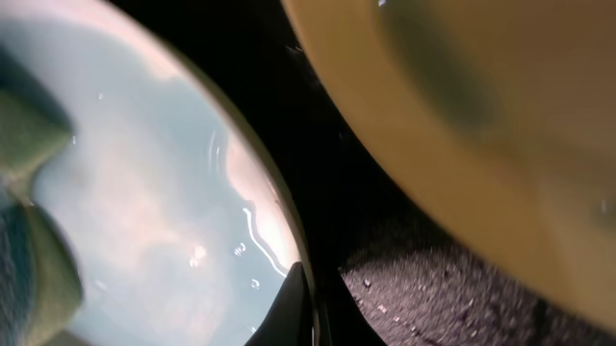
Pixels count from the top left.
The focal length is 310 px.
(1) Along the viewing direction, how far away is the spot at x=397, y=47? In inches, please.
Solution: 2.6 in
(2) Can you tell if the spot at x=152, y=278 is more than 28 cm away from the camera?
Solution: no
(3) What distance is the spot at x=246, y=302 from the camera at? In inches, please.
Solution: 4.3 in
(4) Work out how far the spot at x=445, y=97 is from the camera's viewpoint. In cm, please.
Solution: 6.8 cm
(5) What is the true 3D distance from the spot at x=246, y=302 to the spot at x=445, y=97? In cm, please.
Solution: 8.9 cm
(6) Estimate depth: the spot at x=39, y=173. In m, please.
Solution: 0.118 m
